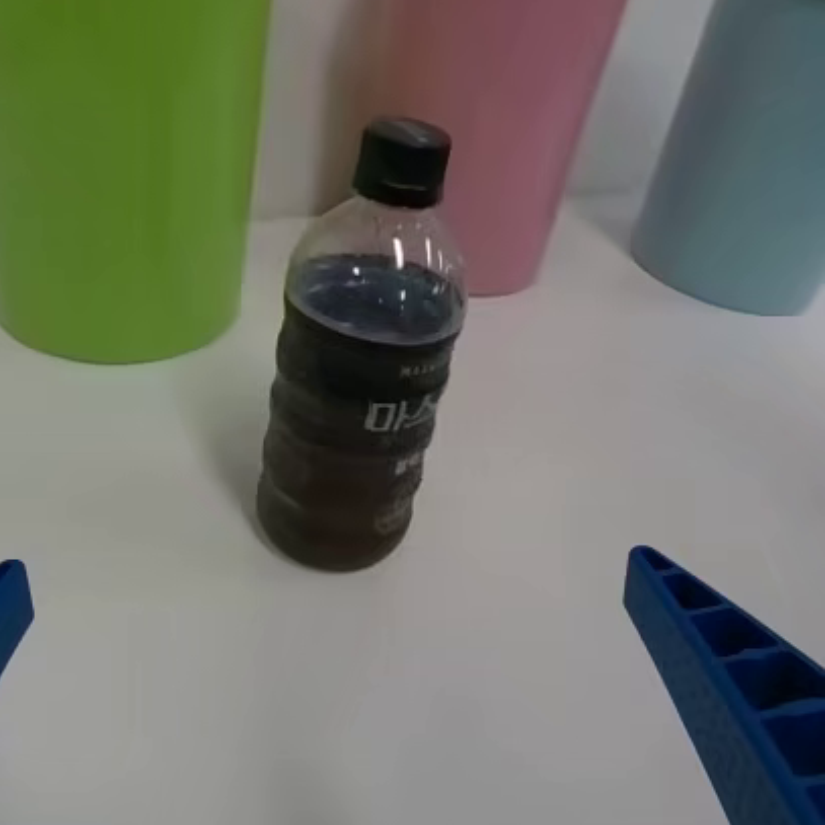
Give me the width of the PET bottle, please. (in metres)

0.063 m.

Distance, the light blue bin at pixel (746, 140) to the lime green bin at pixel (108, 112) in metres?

0.439 m.

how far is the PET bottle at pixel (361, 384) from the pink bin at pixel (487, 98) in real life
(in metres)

0.277 m.

